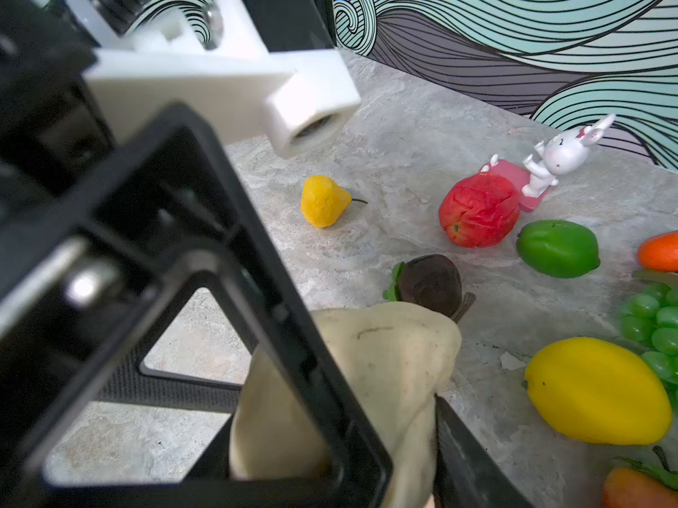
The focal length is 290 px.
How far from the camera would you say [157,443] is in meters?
0.259

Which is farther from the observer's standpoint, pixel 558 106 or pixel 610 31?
pixel 558 106

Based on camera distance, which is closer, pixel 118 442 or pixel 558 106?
pixel 118 442

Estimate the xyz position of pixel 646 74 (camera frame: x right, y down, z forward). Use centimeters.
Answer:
(35.4, -19.4, 32.1)

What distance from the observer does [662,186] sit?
324 millimetres

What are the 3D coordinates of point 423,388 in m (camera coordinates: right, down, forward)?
(0.024, 0.035, 0.080)

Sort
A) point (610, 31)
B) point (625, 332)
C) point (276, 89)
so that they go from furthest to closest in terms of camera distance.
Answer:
1. point (610, 31)
2. point (625, 332)
3. point (276, 89)

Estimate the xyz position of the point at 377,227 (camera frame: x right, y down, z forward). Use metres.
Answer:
(0.048, -0.031, 0.348)

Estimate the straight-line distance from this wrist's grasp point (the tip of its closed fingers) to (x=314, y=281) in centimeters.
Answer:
22.9

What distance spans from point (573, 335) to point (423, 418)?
264mm

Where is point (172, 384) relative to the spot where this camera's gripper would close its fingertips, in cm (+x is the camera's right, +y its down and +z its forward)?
(-6.3, -0.3, 1.4)

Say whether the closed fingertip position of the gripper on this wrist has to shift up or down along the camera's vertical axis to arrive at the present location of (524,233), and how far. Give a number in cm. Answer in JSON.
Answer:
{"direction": "up", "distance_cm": 6.8}

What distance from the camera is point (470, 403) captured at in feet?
0.795

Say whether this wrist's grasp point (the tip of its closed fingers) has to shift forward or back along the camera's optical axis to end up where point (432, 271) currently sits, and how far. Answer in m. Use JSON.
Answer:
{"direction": "forward", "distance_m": 0.151}

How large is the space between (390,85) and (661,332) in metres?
0.462

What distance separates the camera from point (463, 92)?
0.482 meters

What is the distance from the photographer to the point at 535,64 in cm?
39.1

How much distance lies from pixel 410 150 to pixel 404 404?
1.269ft

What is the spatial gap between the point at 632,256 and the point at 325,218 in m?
0.318

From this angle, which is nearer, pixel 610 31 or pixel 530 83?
pixel 610 31

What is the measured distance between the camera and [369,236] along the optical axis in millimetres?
343

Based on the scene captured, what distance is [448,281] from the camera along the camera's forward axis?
9.52 inches

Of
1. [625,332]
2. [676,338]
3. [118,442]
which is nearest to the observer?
[676,338]

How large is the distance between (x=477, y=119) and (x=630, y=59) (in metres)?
0.165

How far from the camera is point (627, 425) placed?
18.1 cm

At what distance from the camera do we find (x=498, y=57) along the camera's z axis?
0.419 meters

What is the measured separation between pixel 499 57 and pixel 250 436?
0.537 metres
